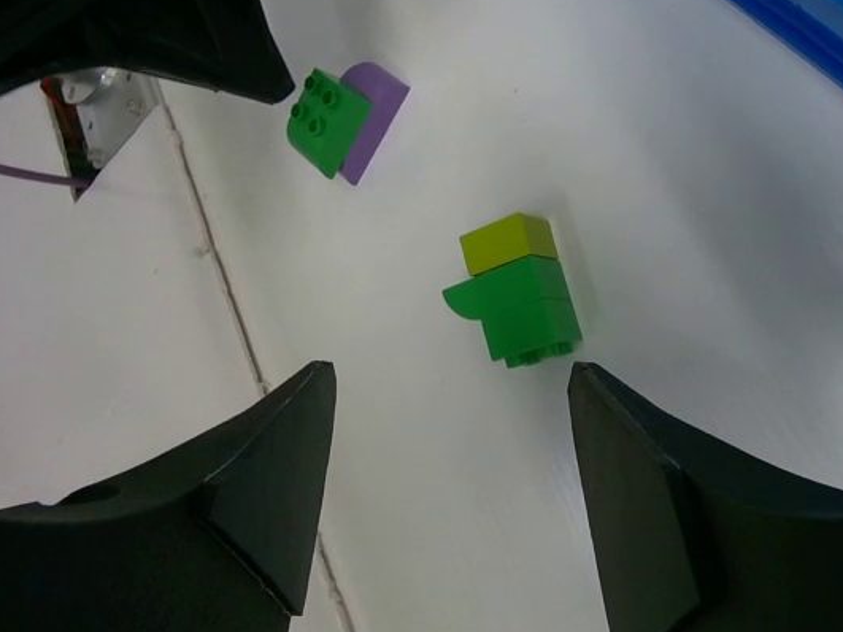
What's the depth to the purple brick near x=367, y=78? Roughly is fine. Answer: Looks like 34 centimetres.
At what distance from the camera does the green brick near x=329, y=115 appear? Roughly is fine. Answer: Looks like 32 centimetres.
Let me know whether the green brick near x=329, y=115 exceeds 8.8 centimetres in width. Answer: no
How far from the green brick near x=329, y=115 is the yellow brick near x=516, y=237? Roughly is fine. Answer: Approximately 12 centimetres.
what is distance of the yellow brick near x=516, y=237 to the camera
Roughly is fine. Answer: 27 centimetres or so.
